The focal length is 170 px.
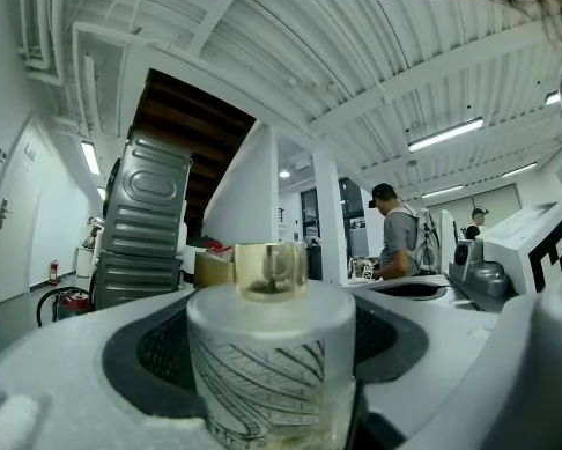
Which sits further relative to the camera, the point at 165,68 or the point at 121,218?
the point at 165,68

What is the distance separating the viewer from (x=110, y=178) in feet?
2.533

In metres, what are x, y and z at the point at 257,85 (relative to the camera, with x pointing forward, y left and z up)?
(1.384, 0.213, 1.370)

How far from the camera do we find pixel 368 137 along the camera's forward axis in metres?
2.318

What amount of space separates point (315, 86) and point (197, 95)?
1.226 m

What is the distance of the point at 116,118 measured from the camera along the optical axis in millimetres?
1232

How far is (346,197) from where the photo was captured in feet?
21.829

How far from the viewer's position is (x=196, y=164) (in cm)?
197.9

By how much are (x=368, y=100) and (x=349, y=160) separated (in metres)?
1.431

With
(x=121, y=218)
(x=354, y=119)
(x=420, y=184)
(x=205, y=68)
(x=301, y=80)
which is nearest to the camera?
(x=121, y=218)

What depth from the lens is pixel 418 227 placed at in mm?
1143

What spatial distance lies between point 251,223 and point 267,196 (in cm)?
34.4

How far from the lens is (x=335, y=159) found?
2.474 meters

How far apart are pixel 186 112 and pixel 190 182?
3.083 feet

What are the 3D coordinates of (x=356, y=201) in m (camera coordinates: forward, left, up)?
(6.424, -2.915, 0.850)

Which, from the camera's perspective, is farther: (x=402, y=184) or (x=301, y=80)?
(x=402, y=184)

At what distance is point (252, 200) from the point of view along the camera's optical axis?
1819 mm

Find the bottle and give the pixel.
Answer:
(270, 377)
